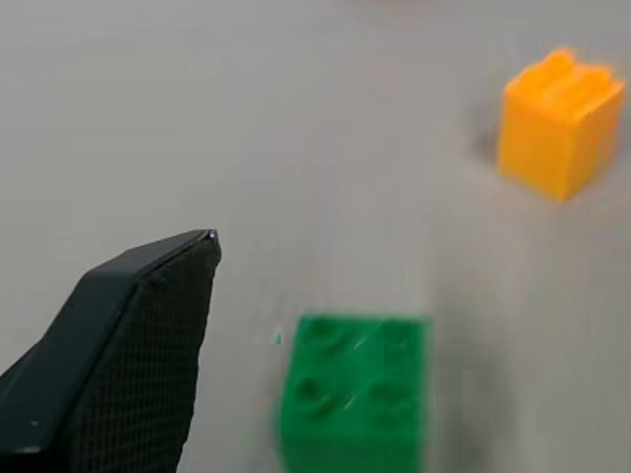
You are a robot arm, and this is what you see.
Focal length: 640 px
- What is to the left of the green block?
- A black gripper finger is to the left of the green block.
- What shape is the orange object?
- It is roughly a cube, with small bumps on top.
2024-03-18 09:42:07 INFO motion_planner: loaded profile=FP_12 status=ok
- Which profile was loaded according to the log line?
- FP_12
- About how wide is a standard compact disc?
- A standard compact disc is about 12 centimetres across.
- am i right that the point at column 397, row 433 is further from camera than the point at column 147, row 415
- Yep
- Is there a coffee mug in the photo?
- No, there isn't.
